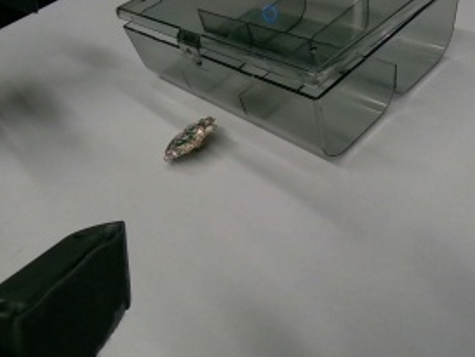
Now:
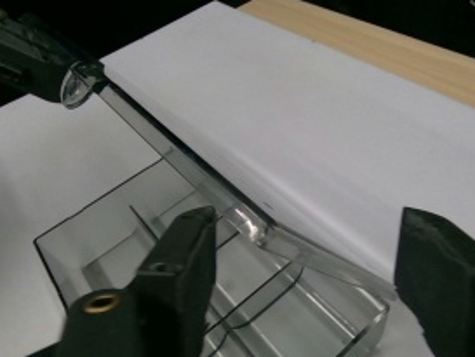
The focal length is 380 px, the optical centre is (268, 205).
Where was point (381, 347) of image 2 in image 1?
[450, 56]
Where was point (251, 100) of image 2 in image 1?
out of view
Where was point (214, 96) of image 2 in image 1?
out of view
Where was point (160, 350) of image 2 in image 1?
on the gripper
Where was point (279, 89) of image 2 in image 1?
out of view
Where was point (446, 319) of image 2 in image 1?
on the gripper
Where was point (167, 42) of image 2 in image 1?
out of view
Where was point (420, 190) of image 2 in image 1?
out of view
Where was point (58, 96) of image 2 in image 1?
moved
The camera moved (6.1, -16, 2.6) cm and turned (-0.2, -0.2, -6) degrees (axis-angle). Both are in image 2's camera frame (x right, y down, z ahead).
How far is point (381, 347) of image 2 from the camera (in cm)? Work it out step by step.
Same point in image 1: (450, 56)
Lens distortion: small
Corrected for the turn = (450, 56) rotated by (0.2, 0.2, 6) degrees = (467, 74)
Shift in y = 74 - 347 = -273 px
Pixels from centre = 74 - 205 = -131 px
Depth = (focal length × move down - pixels from centre × move ahead) / shift = (380 × (-16) - (-131) × 2.6) / (-273) = (-6080 - (-340.6)) / (-273) = -5739.4 / (-273) = 21.0 cm
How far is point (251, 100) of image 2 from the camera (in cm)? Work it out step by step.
Same point in image 1: out of view, so can't triangulate
Depth ≈ 37.6 cm
